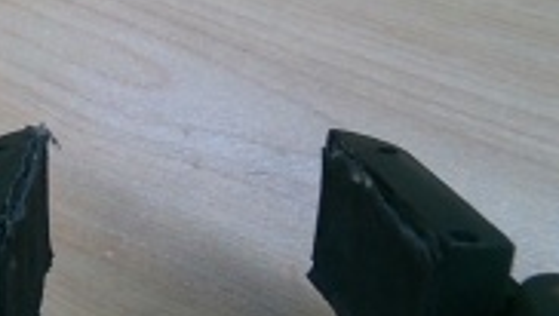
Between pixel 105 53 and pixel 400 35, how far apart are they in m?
0.065

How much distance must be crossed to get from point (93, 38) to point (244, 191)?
54 millimetres

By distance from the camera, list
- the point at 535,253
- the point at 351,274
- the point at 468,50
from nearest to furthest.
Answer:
the point at 351,274, the point at 535,253, the point at 468,50

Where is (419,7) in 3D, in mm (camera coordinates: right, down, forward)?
(29, -33, 156)

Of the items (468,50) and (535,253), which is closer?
(535,253)

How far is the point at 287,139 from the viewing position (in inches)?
5.53

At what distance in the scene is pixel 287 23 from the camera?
6.08 inches

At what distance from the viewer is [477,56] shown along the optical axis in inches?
5.90

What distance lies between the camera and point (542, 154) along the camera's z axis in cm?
13.9

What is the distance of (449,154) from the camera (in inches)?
5.47

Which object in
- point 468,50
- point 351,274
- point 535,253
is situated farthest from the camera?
point 468,50

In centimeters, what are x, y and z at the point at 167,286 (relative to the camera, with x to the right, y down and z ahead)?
(-2.1, 2.4, 12.5)

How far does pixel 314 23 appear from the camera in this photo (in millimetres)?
154

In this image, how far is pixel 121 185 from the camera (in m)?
0.135

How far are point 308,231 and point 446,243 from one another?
57 mm

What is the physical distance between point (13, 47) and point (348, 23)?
0.078 m

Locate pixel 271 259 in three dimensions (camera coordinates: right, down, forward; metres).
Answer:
(-0.002, 0.019, 0.128)

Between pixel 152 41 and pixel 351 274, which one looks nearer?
pixel 351 274

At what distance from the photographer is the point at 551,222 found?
0.133m

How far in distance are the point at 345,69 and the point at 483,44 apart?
0.029m

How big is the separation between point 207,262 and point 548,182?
2.54 inches

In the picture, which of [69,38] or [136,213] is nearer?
[136,213]

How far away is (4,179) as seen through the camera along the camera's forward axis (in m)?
0.081
